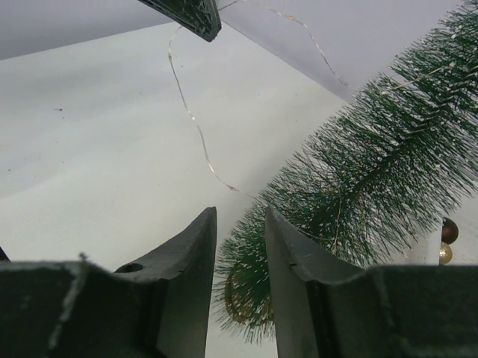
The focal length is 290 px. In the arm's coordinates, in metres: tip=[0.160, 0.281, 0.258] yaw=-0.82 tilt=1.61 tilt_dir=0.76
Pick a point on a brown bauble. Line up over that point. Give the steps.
Brown bauble: pixel (450, 231)
Spot straight below the gripper: (204, 335)
Gap right in the picture ≈ 0.365 m
Gap up in the picture ≈ 0.154 m
Picture right, in the arm's axes = (cos(yaw), sin(yaw)) = (cos(-0.82), sin(-0.82)) = (0.682, -0.731)
Picture up, in the arm's axes = (-sin(yaw), cos(yaw)) = (0.731, 0.682)
Move = gap right × picture right + gap up × picture up = 0.365 × (0.682, -0.731) + 0.154 × (0.731, 0.682) = (0.362, -0.162) m
Goal = tip + move = (0.160, 0.281) + (0.362, -0.162) = (0.522, 0.119) m
Length of the move = √(0.362² + (-0.162)²) = 0.397 m
Lined up already (within 0.02 m)? 0.397 ≥ 0.02, so no
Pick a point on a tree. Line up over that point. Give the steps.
Tree: pixel (390, 164)
Spot straight below the gripper: (204, 335)
Gap right in the picture ≈ 0.103 m
Gap up in the picture ≈ 0.053 m
Picture right, in the arm's axes = (cos(yaw), sin(yaw)) = (cos(-0.82), sin(-0.82)) = (0.682, -0.731)
Picture up, in the arm's axes = (-sin(yaw), cos(yaw)) = (0.731, 0.682)
Move = gap right × picture right + gap up × picture up = 0.103 × (0.682, -0.731) + 0.053 × (0.731, 0.682) = (0.109, -0.039) m
Goal = tip + move = (0.160, 0.281) + (0.109, -0.039) = (0.269, 0.242) m
Length of the move = √(0.109² + (-0.039)²) = 0.116 m
Lined up already (within 0.02 m)? 0.116 ≥ 0.02, so no
